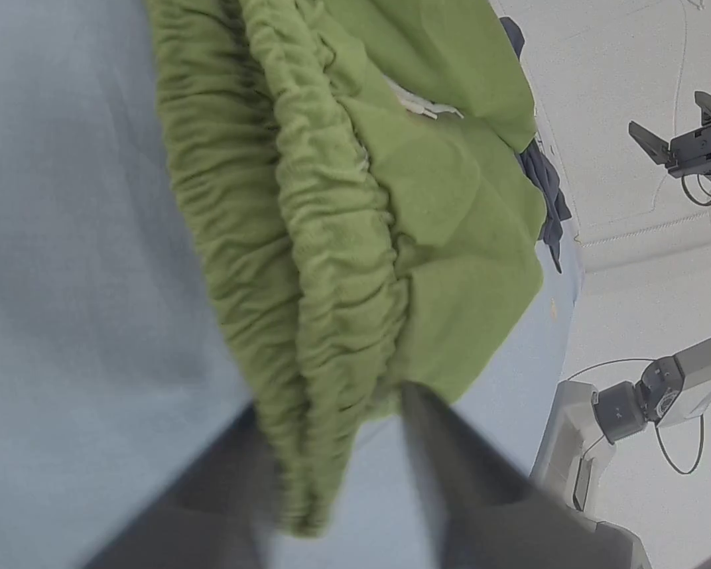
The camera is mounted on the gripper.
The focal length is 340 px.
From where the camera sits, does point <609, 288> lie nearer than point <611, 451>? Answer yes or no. No
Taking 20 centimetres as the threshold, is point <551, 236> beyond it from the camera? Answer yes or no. Yes
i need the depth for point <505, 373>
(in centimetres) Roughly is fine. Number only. 29
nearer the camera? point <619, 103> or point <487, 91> point <487, 91>
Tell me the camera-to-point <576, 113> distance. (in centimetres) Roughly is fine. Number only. 72
